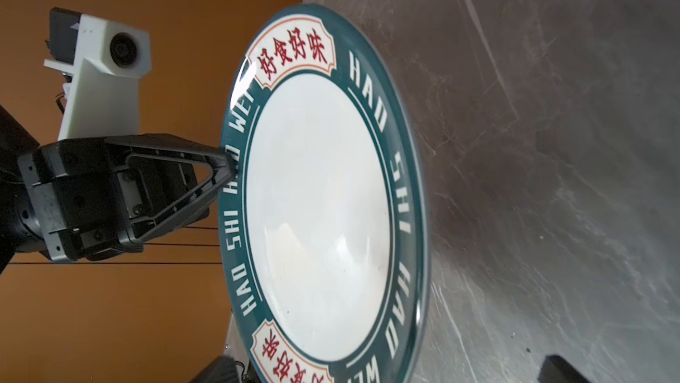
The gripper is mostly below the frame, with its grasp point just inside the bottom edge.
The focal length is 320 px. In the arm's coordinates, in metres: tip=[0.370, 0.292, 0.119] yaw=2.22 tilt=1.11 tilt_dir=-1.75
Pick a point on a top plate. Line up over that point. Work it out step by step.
Top plate: at (322, 207)
Where the gripper would land: (408, 370)
Gap right in the image ≈ -0.060 m
Gap up in the image ≈ 0.057 m
Image right, in the arm's axes = (cos(yaw), sin(yaw)) = (cos(2.22), sin(2.22)) = (-0.605, 0.797)
Image up, in the arm's axes = (-sin(yaw), cos(yaw)) = (-0.797, -0.605)
Move = gap right × image right + gap up × image up = -0.060 × (-0.605, 0.797) + 0.057 × (-0.797, -0.605) = (-0.009, -0.082) m
Goal = tip + move = (0.370, 0.292) + (-0.009, -0.082) = (0.361, 0.210) m
Distance to move = √((-0.009)² + (-0.082)²) = 0.082 m
Lined up before the move (within 0.02 m)? 0.082 ≥ 0.02, so no
